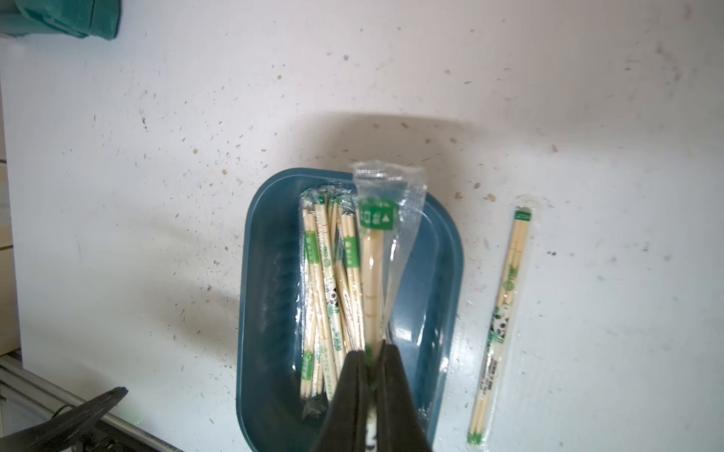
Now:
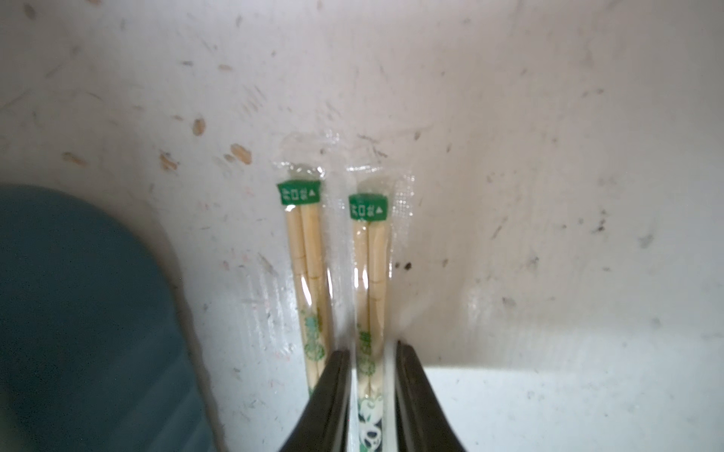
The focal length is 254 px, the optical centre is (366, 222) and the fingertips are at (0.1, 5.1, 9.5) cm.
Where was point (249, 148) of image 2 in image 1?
[495, 196]
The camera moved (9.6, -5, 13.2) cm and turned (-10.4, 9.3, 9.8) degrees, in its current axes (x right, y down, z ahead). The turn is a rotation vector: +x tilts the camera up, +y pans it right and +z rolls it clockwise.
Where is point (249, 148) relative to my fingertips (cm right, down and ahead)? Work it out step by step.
Same point in image 1: (495, 196)
Lens distortion: small
Corrected for the turn = (495, 196) rotated by (10.4, -9.3, -9.8) degrees = (441, 133)
Parallax in x = 441 − 249 = 192 px
Pixels from centre = 441 − 366 = 75 px
Depth = (focal length × move right − pixels from centre × move ahead) ÷ parallax = (254 × 9.6 − 75 × 13.2) ÷ 192 = (2438.4 − 990) ÷ 192 = 1448.4 ÷ 192 = 7.5 cm
Right of the camera = (x − centre x) × depth ÷ focal length = (249 − 366) × 7.5 ÷ 254 = -3.5 cm
Down from the camera = (y − centre y) × depth ÷ focal length = (148 − 222) × 7.5 ÷ 254 = -2.2 cm
From the fingertips = (right, down, depth) − fingertips = (-3.5, -2.2, 7.5) − (0.1, 5.1, 9.5) = (-3.6, -7.3, -2.0) cm
Between the fingers? no
